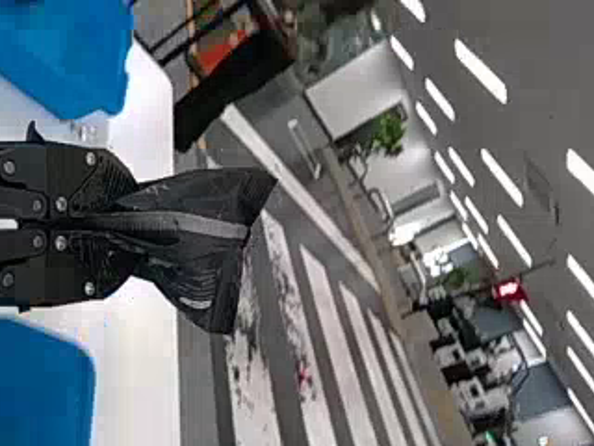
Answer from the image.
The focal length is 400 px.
(1) Estimate, in the real 3D scene, the distance from the spot at pixel <422, 183> to the spot at pixel <507, 309>. Roughly is fine.
Solution: 2.2m
(2) What's the distance between the spot at pixel <171, 52> and the spot at pixel <169, 370>? Roughly is fine.
Solution: 1.6m
(3) What distance separates the spot at pixel <171, 52> from the camera? Roughly is fine.
Solution: 1.7m
(4) At what distance from the camera does the spot at pixel <507, 309> appear? Roughly is fine.
Solution: 6.0m
